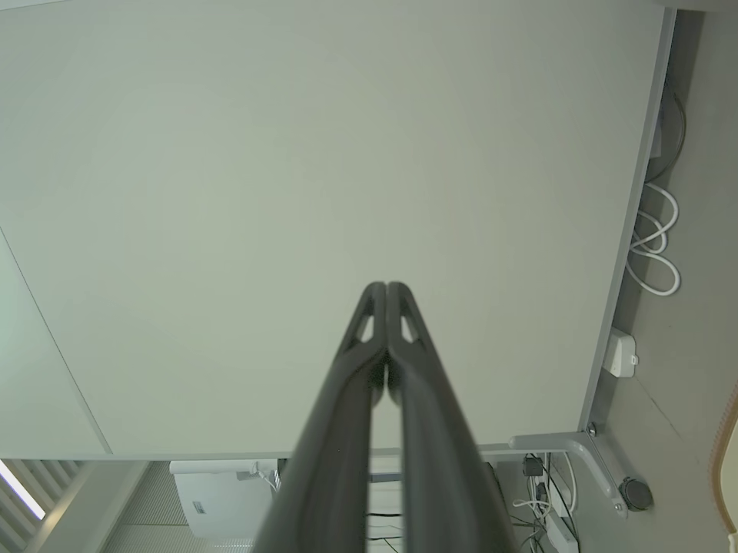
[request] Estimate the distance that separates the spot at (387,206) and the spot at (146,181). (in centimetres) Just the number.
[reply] 39.7
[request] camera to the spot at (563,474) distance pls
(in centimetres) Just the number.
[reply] 115.0
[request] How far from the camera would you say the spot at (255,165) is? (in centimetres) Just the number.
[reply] 62.2
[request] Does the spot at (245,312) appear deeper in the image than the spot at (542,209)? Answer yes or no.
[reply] yes
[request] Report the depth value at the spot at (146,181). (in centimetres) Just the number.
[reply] 63.8
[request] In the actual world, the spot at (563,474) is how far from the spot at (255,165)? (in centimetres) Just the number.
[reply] 124.4
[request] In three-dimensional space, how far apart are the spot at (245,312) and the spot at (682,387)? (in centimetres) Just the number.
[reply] 81.0
